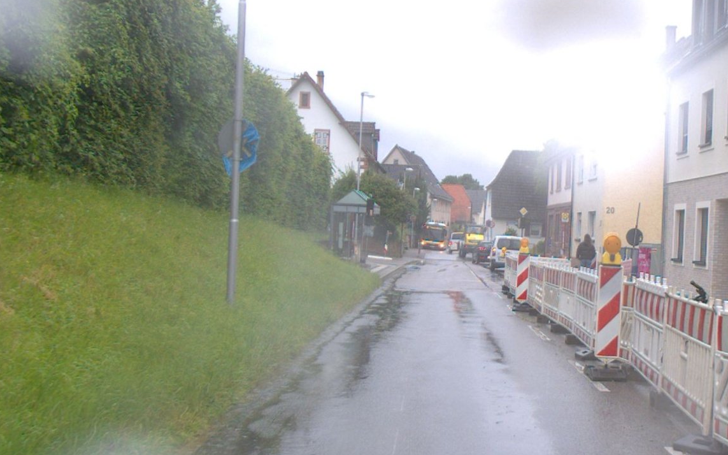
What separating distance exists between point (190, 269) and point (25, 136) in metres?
2.93

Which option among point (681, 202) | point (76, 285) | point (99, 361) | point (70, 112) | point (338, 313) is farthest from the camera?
point (681, 202)

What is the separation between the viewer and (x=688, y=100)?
2760cm

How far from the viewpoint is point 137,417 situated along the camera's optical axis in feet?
24.3

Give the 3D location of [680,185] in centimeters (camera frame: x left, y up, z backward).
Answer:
(-888, 113, -2821)

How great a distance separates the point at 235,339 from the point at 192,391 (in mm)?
2520

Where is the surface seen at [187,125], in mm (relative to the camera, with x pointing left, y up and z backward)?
(3777, 2094, -22653)

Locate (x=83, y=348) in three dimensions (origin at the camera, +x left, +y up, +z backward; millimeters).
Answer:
(2265, -936, -8623)

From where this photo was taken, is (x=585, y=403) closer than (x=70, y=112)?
Yes

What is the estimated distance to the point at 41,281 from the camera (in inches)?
406

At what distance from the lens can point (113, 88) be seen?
18165 millimetres

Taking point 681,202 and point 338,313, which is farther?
point 681,202

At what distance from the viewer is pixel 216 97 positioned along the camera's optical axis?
2311 centimetres

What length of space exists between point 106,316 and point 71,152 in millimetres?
7136

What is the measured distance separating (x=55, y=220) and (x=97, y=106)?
564 centimetres

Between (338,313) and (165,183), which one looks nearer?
(338,313)

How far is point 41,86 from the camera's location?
14.7m

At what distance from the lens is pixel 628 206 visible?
151 feet

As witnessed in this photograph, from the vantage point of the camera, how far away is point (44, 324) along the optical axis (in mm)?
8801

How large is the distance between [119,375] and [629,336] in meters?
6.43

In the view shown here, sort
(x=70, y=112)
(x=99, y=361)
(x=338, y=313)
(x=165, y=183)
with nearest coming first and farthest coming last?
(x=99, y=361), (x=70, y=112), (x=338, y=313), (x=165, y=183)

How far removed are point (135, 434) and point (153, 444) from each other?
0.63ft

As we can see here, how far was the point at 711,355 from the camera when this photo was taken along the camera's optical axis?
793cm
